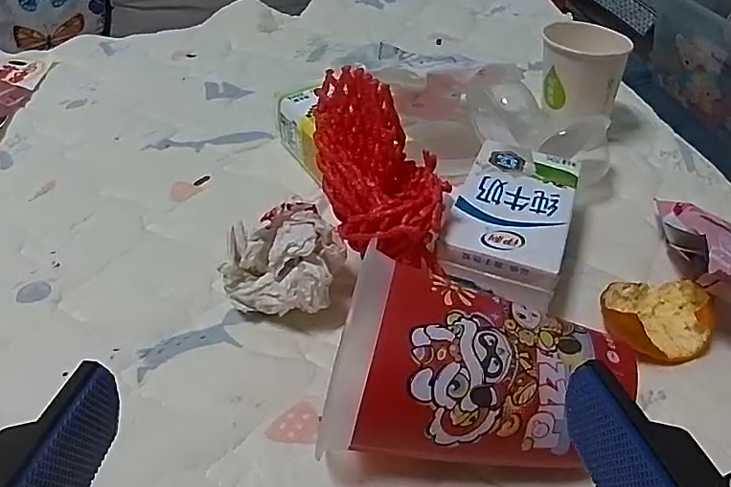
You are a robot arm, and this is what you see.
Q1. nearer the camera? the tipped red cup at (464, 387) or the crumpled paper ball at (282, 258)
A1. the tipped red cup

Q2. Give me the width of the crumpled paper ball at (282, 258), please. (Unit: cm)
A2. around 6.1 centimetres

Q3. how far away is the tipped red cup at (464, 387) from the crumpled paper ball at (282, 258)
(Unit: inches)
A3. around 4.7 inches

